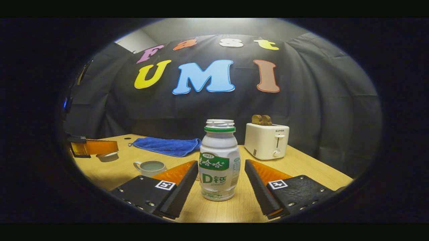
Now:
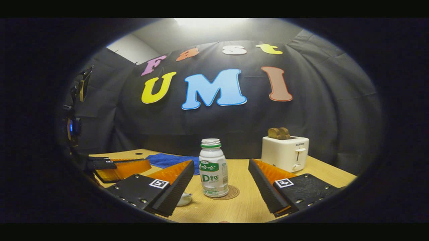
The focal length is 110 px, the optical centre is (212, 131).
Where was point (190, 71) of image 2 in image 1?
[185, 60]
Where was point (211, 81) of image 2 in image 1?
[203, 70]
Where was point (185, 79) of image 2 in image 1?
[179, 67]
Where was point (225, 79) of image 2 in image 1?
[217, 68]
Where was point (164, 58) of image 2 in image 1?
[161, 47]
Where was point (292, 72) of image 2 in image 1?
[283, 67]
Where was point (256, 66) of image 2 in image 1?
[249, 59]
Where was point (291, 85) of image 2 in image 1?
[280, 79]
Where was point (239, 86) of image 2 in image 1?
[229, 75]
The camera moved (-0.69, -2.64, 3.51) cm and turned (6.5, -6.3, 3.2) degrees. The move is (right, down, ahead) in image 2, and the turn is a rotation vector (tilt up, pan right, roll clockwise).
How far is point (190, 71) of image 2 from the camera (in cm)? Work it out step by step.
Same point in image 1: (185, 60)
Lens distortion: too large to triangulate
Depth: about 62.4 cm
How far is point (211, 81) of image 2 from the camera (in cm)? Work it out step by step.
Same point in image 1: (203, 70)
Lens distortion: too large to triangulate
Depth: about 58.0 cm
